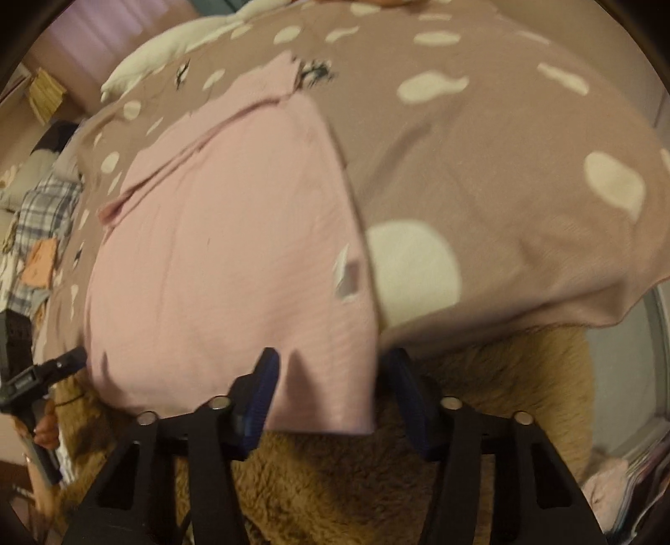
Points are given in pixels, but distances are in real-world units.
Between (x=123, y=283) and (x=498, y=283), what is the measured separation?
32.0 cm

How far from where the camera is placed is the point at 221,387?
5.50 inches

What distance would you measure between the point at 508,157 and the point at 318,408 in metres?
0.186

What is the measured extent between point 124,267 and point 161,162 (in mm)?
170

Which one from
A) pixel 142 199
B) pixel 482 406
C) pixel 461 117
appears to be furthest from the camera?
pixel 142 199

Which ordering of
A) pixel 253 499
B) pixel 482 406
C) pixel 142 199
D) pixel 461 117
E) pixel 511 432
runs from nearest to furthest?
pixel 511 432
pixel 482 406
pixel 253 499
pixel 461 117
pixel 142 199

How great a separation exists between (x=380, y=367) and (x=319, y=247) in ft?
0.231

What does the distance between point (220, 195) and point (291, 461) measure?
0.206 m

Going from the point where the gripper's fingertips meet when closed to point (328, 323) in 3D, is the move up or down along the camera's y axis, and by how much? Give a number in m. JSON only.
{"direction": "up", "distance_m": 0.019}

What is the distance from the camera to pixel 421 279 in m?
0.119

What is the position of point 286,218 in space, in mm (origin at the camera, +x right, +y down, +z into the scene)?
(-30, -44, 158)

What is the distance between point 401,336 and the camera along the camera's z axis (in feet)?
0.367

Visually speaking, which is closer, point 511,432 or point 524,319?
point 511,432

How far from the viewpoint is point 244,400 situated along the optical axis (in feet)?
0.259

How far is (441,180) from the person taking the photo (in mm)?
134

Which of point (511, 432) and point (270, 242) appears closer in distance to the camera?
point (511, 432)

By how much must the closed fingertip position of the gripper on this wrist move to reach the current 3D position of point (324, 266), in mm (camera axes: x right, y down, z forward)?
(-6, -48, 7)

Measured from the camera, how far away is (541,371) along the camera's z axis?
0.280 feet

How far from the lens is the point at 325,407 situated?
0.365 ft

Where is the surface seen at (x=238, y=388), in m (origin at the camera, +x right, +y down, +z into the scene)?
(-0.035, 0.037, 0.085)

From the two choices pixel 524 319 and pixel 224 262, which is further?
pixel 224 262

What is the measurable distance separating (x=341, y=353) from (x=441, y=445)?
2.52 inches

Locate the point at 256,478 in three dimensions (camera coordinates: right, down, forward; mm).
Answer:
(-49, 120, 126)

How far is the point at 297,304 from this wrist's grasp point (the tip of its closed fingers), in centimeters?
3.5

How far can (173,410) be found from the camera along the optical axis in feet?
0.511

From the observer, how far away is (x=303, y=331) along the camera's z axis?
0.421ft

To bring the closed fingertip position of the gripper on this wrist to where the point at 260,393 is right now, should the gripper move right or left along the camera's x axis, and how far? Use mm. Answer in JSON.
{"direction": "left", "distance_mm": 28}
